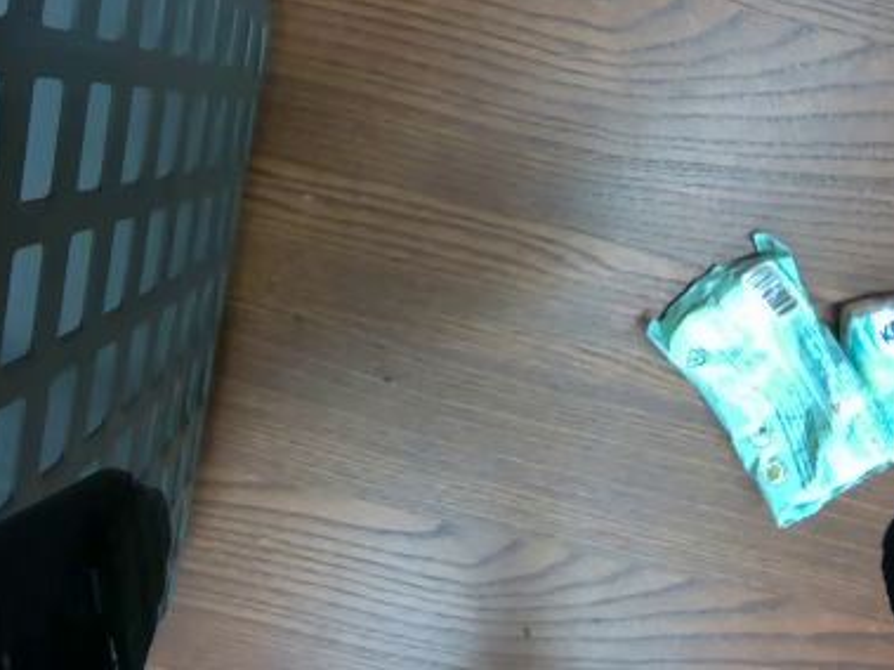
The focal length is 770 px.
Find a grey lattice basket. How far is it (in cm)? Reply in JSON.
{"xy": [69, 116], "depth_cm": 16.7}
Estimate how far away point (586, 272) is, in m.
0.38
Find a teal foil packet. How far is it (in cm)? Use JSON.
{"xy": [739, 331], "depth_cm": 35.7}
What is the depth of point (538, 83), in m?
0.36
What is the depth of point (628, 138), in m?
0.37
